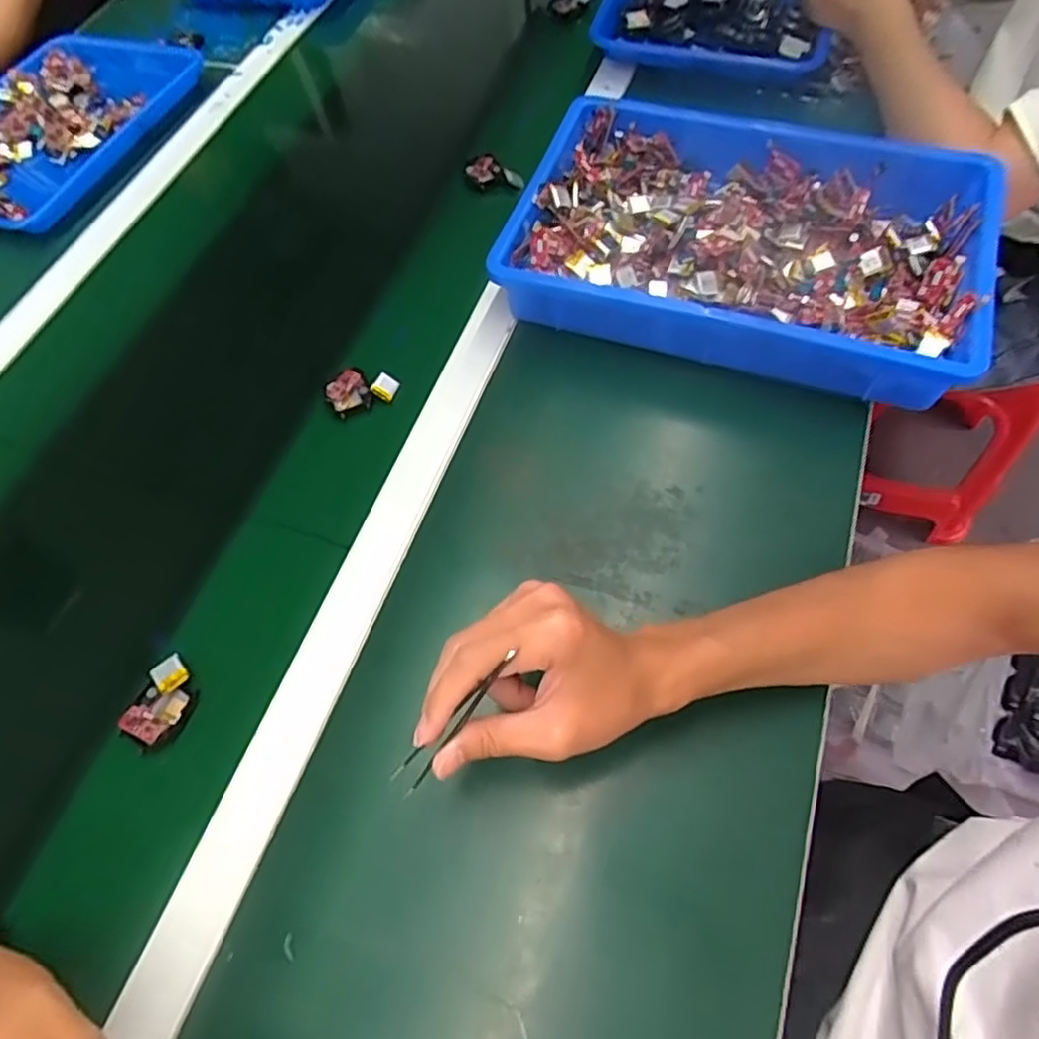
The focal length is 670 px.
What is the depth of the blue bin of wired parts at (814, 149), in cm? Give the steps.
Edges: (487, 255), (993, 349)
Real size: about 44.7 cm
Size in pixels = sqrt((993 - 487)^2 + (349 - 255)^2) = 515 px
Depth = focal length * real size / size in pixels = 670 * 44.7 / 515 = 58.2 cm
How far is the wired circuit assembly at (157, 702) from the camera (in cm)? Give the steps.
Edges: (186, 663), (135, 743)
Real size: about 6.3 cm
Size in pixels = sqrt((186 - 135)^2 + (743 - 663)^2) = 95 px
Depth = focal length * real size / size in pixels = 670 * 6.3 / 95 = 44.4 cm
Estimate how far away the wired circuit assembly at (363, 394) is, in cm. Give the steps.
Edges: (325, 400), (395, 379)
Real size: about 6.2 cm
Size in pixels = sqrt((395 - 325)^2 + (400 - 379)^2) = 73 px
Depth = focal length * real size / size in pixels = 670 * 6.2 / 73 = 56.9 cm
